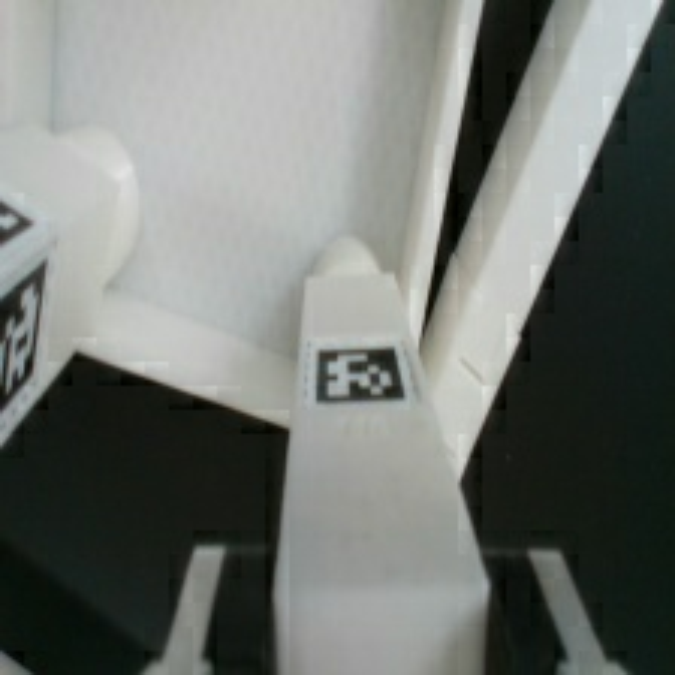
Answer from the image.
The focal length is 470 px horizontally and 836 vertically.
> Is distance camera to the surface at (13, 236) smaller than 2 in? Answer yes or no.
No.
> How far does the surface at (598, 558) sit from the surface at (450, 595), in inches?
Around 8 in.
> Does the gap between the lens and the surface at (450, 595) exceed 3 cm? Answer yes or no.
Yes.
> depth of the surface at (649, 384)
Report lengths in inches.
Around 8 in.
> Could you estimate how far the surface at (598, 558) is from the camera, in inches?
Around 9 in.
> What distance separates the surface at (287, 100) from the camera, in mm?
Around 184 mm.
